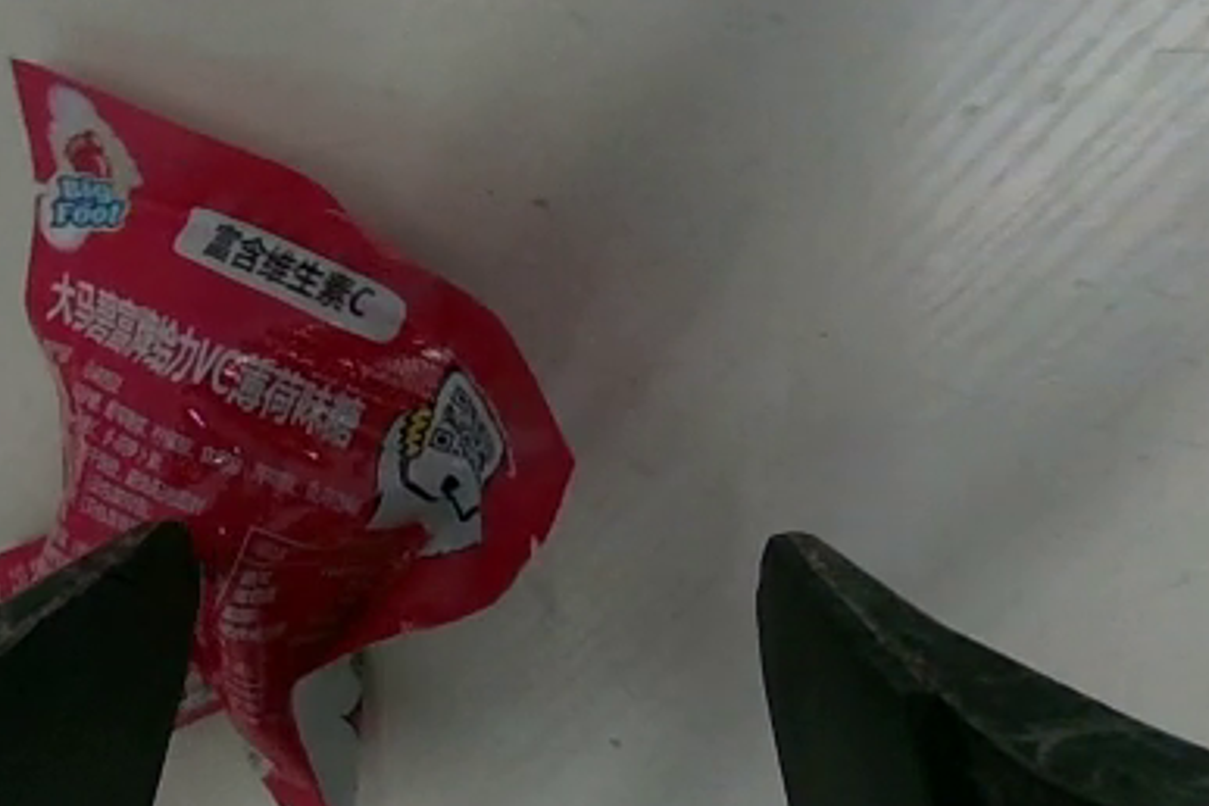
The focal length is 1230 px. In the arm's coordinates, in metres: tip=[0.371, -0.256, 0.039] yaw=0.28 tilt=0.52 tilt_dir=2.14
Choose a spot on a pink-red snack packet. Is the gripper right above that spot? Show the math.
Pink-red snack packet: pixel (276, 385)
Going straight down, the gripper lands at: (469, 559)
Error right in the picture ≈ -0.022 m
Error up in the picture ≈ 0.022 m
Picture right, in the arm's axes = (cos(yaw), sin(yaw)) = (cos(0.28), sin(0.28)) = (0.961, 0.276)
Picture up, in the arm's axes = (-sin(yaw), cos(yaw)) = (-0.276, 0.961)
Move = error right * picture right + error up * picture up = -0.022 * (0.961, 0.276) + 0.022 * (-0.276, 0.961) = (-0.027, 0.015) m
Goal = tip + move = (0.371, -0.256) + (-0.027, 0.015) = (0.344, -0.241) m
Distance to move = sqrt((-0.027)^2 + 0.015^2) = 0.031 m
Lined up (within 0.02 m)? 0.031 >= 0.02, so no
